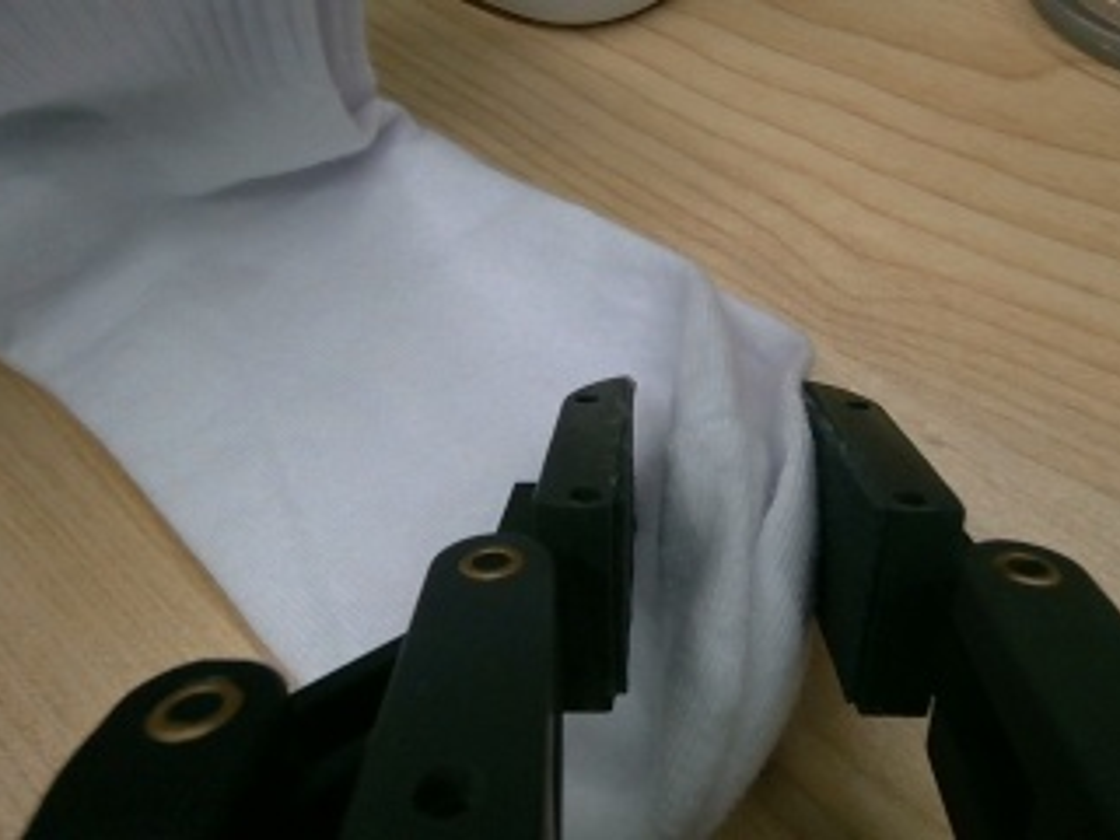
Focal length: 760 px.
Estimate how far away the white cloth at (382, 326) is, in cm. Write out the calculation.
True size ~ 7.9 cm
Edges: (206, 562), (495, 176)
Size in pixels = sqrt((495 - 206)**2 + (562 - 176)**2) = 482 px
Depth = focal length * true size / size in pixels = 760 * 7.9 / 482 = 12.5 cm
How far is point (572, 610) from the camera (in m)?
0.07
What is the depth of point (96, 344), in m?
0.12
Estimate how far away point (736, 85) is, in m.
0.15
